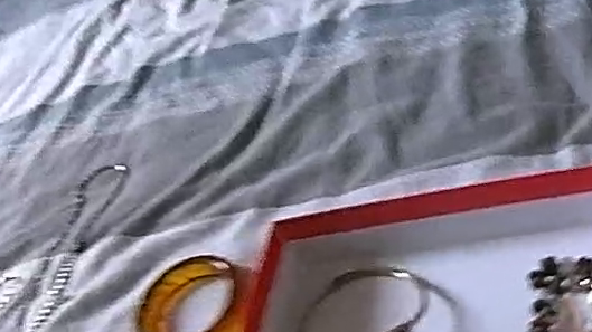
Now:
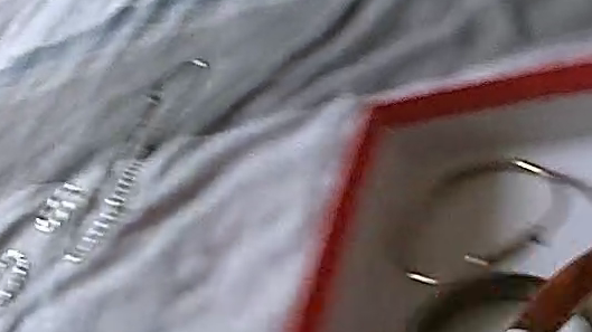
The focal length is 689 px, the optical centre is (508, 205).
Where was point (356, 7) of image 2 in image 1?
[255, 125]
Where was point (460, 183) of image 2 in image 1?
[345, 285]
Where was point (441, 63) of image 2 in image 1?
[329, 182]
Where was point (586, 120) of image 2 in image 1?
[442, 235]
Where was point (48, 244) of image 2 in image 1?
out of view
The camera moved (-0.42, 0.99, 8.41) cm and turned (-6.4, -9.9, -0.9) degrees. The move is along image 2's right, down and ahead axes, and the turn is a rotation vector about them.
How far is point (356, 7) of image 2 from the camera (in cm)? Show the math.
Same point in image 1: (255, 125)
Lens distortion: too large to triangulate
Depth by eye ≈ 43.9 cm
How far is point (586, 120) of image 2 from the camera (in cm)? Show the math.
Same point in image 1: (442, 235)
Lens distortion: small
Corrected for the turn = (442, 235) rotated by (6.4, 9.9, 0.9) degrees = (562, 158)
Parallax in y = 158 − 120 = 38 px
Pixels from centre = 158 − 205 = -47 px
Depth = (focal length × move down − pixels from centre × move ahead) / parallax = (689 × 0.99 − (-47) × 8.41) / 38 = (682.11 − (-395.27)) / 38 = 1077.38 / 38 = 28.4 cm
